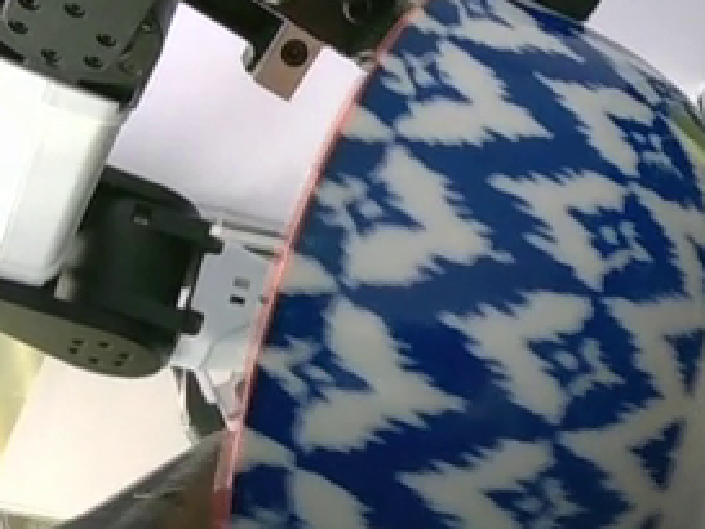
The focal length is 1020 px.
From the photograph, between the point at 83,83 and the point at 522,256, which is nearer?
the point at 522,256

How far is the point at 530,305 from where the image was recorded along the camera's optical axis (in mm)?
106

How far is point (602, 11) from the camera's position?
0.763 m

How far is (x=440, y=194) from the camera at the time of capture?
10.9 centimetres

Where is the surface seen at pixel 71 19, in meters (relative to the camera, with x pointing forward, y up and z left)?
(0.319, 0.072, 0.082)

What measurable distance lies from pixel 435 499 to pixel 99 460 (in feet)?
8.790

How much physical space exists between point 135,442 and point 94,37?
8.131 ft

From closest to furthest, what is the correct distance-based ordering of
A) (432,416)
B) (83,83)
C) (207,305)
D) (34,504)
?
(432,416) → (83,83) → (207,305) → (34,504)

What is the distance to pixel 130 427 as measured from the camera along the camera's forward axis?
8.917 ft

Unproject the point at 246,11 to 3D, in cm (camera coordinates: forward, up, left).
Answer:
(22.0, 5.3, 2.1)

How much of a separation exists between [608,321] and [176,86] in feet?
2.631

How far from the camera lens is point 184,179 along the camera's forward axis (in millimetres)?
968

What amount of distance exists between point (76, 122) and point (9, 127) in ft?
0.098

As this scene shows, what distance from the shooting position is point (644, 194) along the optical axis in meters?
0.114

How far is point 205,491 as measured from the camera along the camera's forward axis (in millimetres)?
126

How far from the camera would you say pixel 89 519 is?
10.8 cm

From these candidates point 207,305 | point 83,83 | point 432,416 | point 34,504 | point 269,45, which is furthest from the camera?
point 34,504

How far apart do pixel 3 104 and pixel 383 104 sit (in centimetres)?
29.8

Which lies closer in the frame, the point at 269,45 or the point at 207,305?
the point at 269,45

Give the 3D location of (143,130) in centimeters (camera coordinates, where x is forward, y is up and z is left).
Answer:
(93.0, 11.7, 18.0)

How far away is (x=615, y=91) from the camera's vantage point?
4.80 inches

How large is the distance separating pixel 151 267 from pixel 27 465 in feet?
7.416

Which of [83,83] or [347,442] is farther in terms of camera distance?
[83,83]
